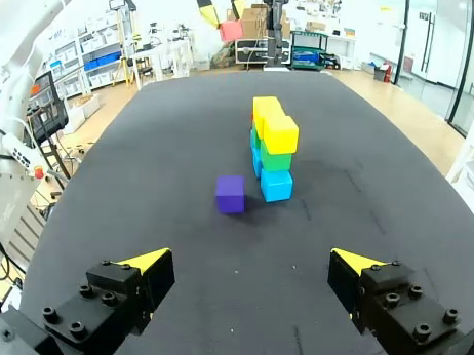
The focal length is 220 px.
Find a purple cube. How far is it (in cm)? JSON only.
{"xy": [230, 186], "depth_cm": 23.4}
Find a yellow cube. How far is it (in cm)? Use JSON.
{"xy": [280, 129], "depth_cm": 21.3}
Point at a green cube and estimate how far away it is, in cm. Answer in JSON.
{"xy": [271, 162], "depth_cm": 24.0}
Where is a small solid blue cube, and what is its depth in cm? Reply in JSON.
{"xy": [276, 183], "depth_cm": 24.1}
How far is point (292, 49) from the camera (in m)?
3.595
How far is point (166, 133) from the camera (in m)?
0.379
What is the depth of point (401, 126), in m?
2.119
